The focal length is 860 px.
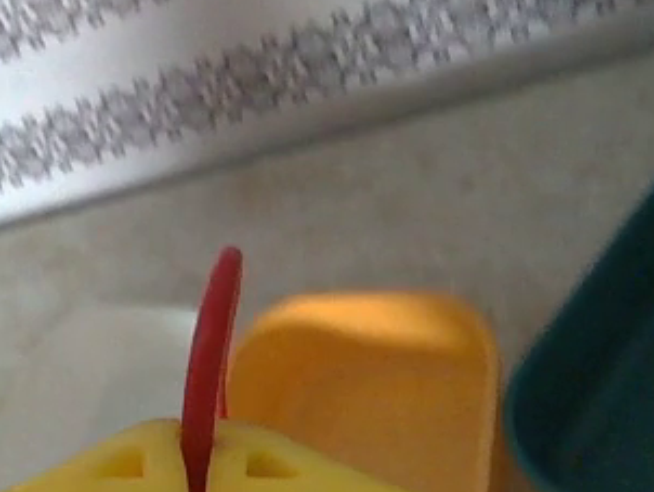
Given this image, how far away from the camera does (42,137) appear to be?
748 mm

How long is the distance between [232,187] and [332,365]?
0.222 meters

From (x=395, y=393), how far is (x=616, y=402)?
0.124 m

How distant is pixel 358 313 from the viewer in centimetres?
53.6

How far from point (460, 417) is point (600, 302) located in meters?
0.105

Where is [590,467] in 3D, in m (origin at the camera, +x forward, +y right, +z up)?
(0.483, 0.133, -0.113)

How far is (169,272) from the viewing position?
2.284 ft

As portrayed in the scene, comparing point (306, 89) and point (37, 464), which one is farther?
point (306, 89)

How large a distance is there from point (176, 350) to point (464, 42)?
0.316m

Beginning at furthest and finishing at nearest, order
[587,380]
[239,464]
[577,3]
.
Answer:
[577,3] → [587,380] → [239,464]

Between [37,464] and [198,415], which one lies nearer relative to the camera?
[198,415]

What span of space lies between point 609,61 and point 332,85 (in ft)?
0.676

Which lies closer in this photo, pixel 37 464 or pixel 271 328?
pixel 271 328

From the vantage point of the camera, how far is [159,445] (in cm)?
8.5

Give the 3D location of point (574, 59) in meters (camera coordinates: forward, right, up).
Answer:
(0.663, 0.184, 0.141)

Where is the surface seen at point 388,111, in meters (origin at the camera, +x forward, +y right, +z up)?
(0.708, 0.049, 0.111)

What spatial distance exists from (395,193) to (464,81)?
0.111m

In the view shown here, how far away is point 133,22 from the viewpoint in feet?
2.133

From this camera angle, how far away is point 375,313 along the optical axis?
532mm

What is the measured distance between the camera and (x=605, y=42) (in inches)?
25.77

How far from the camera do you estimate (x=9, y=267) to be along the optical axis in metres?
0.784

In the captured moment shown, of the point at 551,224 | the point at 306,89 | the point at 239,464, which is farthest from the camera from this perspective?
the point at 306,89

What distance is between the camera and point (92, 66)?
68.4cm
